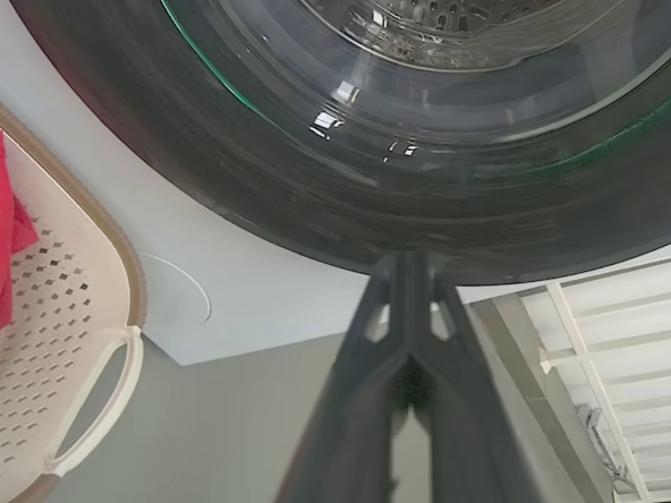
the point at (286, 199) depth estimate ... 37.0cm
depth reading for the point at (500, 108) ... 34.1cm
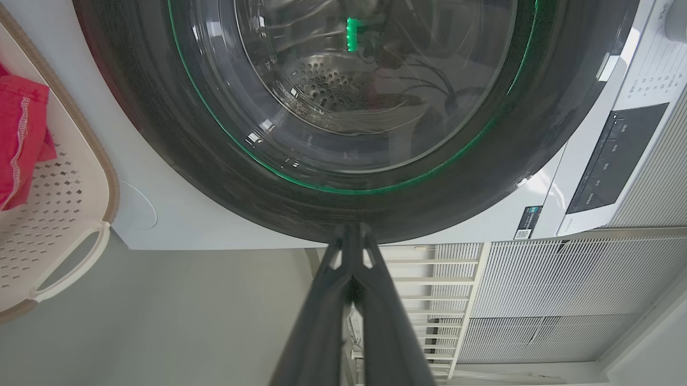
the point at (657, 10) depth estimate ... 23.6cm
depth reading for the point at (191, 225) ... 45.8cm
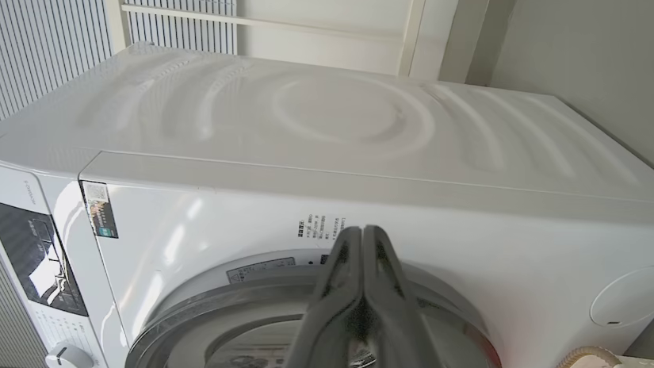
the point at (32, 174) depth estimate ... 38.9cm
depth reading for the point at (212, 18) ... 116.5cm
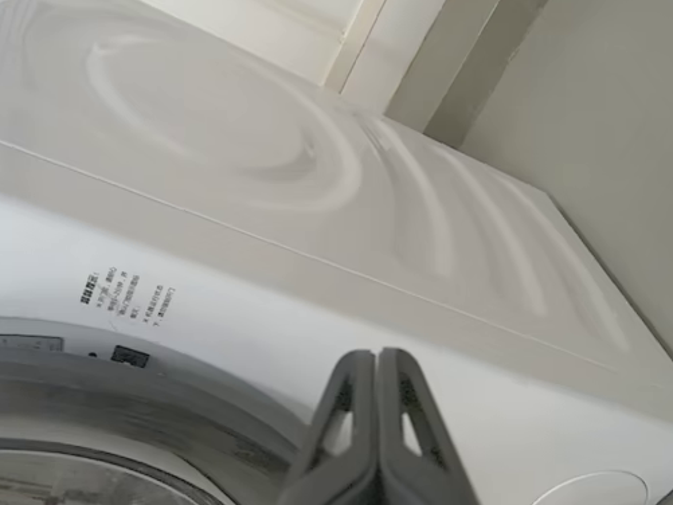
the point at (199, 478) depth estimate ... 41.1cm
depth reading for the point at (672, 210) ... 65.9cm
